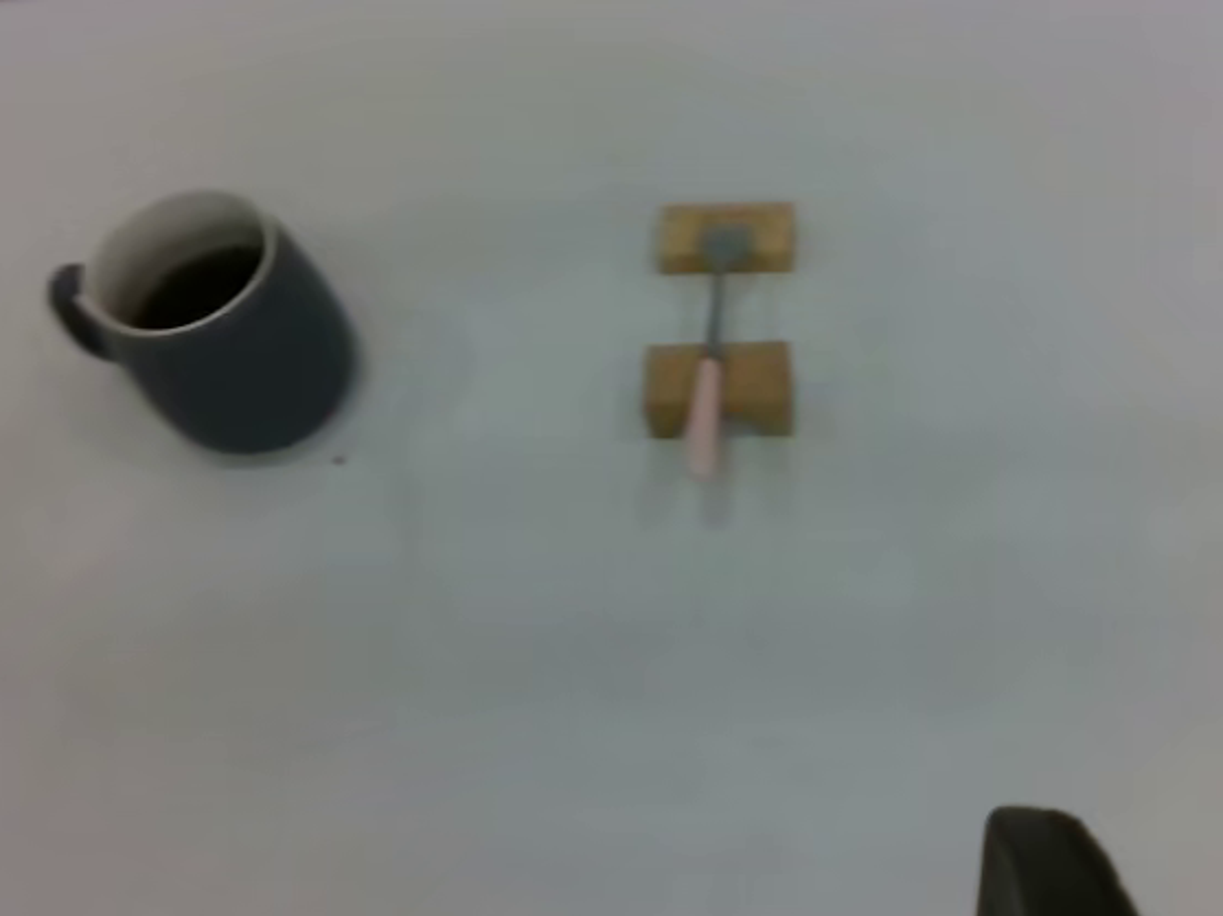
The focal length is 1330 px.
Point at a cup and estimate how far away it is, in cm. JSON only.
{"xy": [200, 296], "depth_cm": 56.9}
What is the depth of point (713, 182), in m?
0.613
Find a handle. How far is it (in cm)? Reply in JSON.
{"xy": [64, 285], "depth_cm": 57.3}
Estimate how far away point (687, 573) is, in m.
0.524
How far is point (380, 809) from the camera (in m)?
0.500
